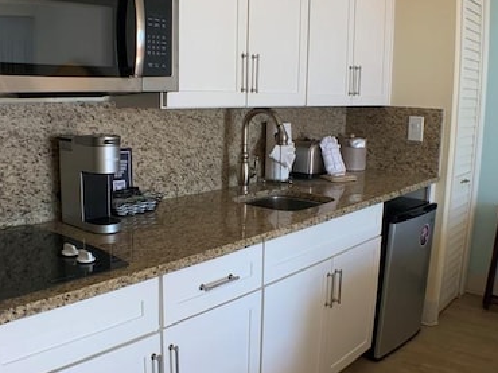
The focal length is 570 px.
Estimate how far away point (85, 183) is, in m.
1.926
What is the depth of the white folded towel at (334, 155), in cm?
312.5
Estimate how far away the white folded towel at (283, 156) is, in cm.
286.9
